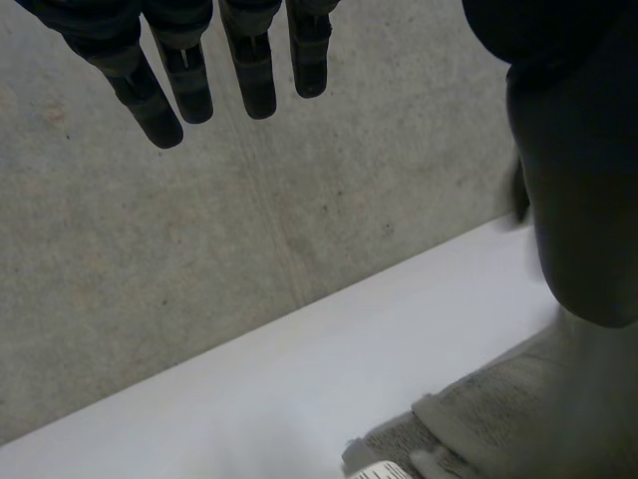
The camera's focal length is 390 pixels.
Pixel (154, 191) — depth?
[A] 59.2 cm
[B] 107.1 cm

[A]

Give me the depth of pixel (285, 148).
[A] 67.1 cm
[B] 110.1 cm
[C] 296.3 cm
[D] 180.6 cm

[A]

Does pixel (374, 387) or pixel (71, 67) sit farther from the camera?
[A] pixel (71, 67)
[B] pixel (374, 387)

[A]

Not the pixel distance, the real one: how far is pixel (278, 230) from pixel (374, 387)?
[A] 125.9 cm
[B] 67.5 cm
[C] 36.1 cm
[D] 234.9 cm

[C]

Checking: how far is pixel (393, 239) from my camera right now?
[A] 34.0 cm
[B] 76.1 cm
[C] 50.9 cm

[B]

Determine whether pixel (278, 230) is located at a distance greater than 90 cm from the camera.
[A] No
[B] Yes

[A]

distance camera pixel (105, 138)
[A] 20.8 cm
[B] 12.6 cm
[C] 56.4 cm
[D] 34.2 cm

[C]

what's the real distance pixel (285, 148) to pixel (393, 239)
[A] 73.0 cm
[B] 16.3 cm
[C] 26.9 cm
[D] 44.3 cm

[C]

